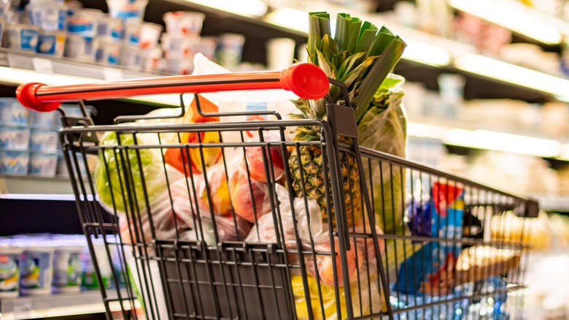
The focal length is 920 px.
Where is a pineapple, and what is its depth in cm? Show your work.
Position in the image: (362, 82)
Opposite edges: (324, 221), (357, 18)
Apparent span = sqrt((357 - 324)^2 + (221 - 18)^2) = 206 px
True span ≈ 31.6 cm
Depth = focal length * true span / apparent span = 920 * 31.6 / 206 = 141.1 cm
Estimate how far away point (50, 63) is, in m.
2.369
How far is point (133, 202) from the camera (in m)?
1.569
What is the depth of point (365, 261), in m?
1.522
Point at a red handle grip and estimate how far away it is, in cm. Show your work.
Position in the image: (182, 83)
Opposite edges: (16, 94), (327, 77)
Apparent span = sqrt((327 - 16)^2 + (94 - 77)^2) = 311 px
True span ≈ 44.9 cm
Depth = focal length * true span / apparent span = 920 * 44.9 / 311 = 132.8 cm
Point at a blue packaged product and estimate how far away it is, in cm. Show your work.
Position in the image: (433, 252)
Opposite edges: (419, 291), (451, 185)
Apparent span = sqrt((451 - 419)^2 + (291 - 185)^2) = 111 px
True span ≈ 22.5 cm
Depth = focal length * true span / apparent span = 920 * 22.5 / 111 = 186.5 cm
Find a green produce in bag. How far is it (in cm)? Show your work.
Position in the image: (387, 176)
Opposite edges: (387, 75), (393, 278)
Apparent span = sqrt((393 - 387)^2 + (278 - 75)^2) = 203 px
True span ≈ 37.6 cm
Depth = focal length * true span / apparent span = 920 * 37.6 / 203 = 170.4 cm
